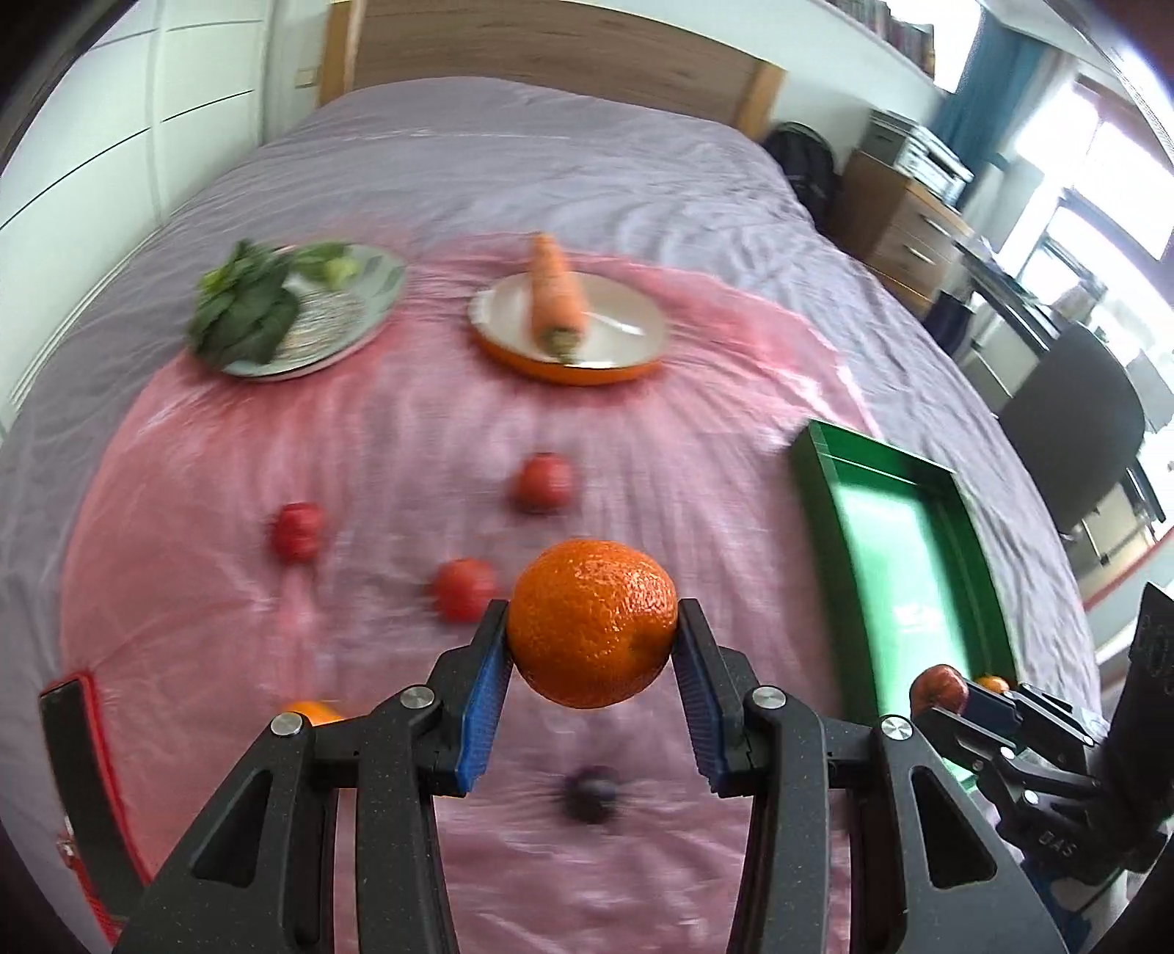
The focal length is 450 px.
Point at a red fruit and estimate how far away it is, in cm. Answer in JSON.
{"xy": [462, 588], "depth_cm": 20.4}
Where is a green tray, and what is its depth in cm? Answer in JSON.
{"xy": [910, 597], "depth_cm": 28.9}
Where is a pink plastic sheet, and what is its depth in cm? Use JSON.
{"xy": [258, 452], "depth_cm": 22.5}
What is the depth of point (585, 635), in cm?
9.5
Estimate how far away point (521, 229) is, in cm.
44.5
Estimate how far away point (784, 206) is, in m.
0.943
